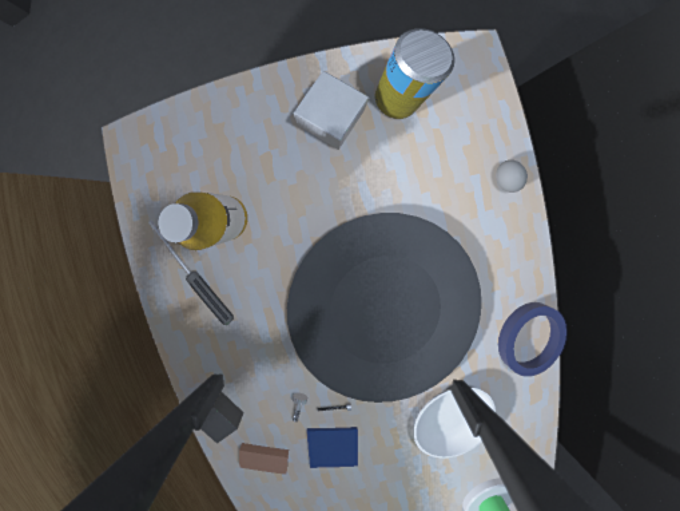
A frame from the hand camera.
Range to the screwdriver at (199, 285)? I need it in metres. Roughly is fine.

0.39 metres

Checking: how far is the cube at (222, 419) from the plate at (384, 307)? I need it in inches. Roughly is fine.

10 inches

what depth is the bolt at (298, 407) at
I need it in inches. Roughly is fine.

16 inches

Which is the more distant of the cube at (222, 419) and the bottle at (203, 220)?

The cube

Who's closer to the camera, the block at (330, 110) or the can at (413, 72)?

The can

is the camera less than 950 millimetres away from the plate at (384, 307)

Yes

